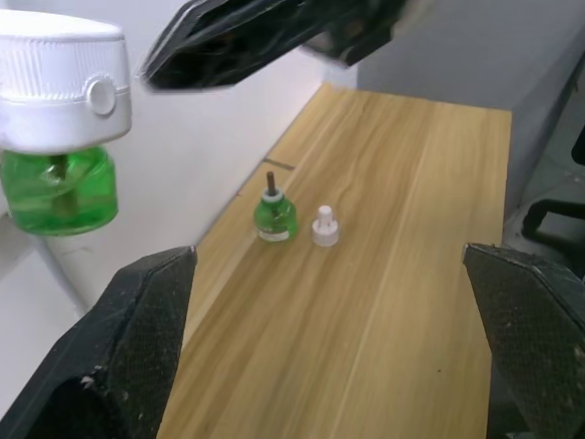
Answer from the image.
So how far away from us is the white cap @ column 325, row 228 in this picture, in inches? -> 16.2 in.
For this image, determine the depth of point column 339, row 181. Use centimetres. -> 49.3 cm.
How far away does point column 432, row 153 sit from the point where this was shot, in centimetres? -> 52.1 cm.
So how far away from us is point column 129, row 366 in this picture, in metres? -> 0.064 m.
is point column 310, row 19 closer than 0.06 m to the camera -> Nope.
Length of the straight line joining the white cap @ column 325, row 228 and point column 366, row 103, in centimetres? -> 30.8 cm.
